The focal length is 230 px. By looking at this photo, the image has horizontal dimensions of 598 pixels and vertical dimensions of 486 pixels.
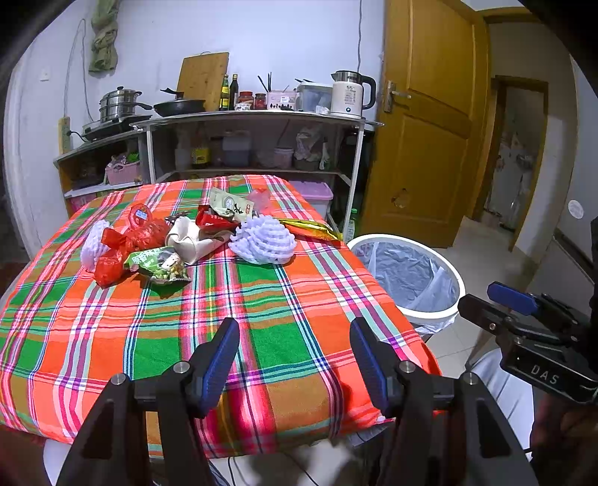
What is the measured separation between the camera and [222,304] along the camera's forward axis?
21.7 centimetres

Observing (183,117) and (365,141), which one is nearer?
(183,117)

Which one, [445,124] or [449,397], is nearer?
[449,397]

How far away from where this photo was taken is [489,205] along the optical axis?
2.125 meters

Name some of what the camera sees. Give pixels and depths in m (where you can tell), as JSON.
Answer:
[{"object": "plaid tablecloth", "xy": [261, 310], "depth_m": 0.215}, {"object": "kettle", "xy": [349, 97], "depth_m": 0.796}, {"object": "crumpled beige paper bag", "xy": [190, 239], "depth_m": 0.247}, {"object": "gold wrapper", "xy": [312, 228], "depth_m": 0.319}, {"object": "white foam fruit net", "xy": [263, 241]}, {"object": "red plastic bag", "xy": [126, 243], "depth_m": 0.221}]

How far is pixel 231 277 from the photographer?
0.824ft

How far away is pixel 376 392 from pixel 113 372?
196mm

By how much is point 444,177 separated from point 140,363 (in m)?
1.570

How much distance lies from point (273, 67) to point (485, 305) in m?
1.499

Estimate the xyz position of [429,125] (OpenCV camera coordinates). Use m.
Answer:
(0.742, -0.758, 0.958)

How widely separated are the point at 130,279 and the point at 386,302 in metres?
0.307

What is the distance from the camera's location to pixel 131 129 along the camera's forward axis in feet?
2.505

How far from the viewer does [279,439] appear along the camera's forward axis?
13.0 centimetres

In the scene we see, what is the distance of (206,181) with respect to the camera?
1.772 ft

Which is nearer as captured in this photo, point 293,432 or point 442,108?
point 293,432

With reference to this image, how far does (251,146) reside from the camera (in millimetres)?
1193

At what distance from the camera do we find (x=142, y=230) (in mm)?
240

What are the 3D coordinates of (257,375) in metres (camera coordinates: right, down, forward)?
(-0.029, 0.087, 0.158)
